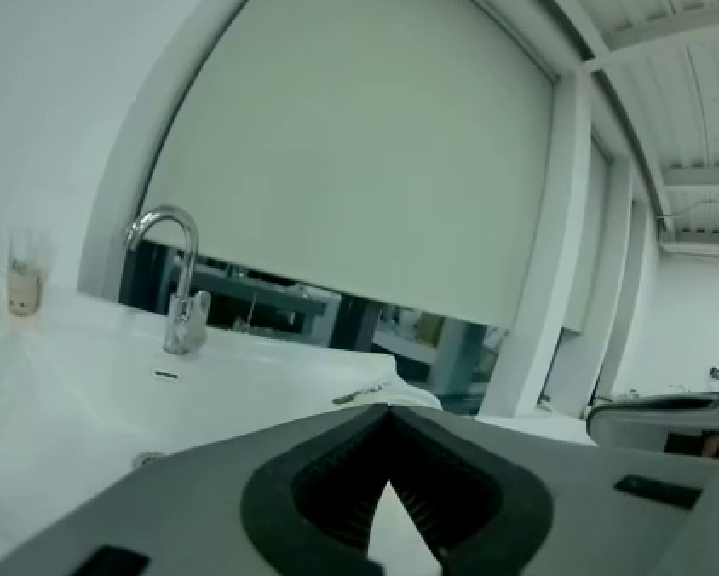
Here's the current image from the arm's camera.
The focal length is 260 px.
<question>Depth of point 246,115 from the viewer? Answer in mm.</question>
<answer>612 millimetres.</answer>
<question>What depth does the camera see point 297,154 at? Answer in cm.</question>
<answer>68 centimetres.</answer>
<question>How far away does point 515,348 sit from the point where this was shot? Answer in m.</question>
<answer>1.12 metres.</answer>
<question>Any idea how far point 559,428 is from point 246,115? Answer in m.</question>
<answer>1.85 metres.</answer>
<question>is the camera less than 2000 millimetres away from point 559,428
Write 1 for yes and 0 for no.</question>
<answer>1</answer>
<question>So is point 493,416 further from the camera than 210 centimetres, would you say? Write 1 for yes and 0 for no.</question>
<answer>0</answer>
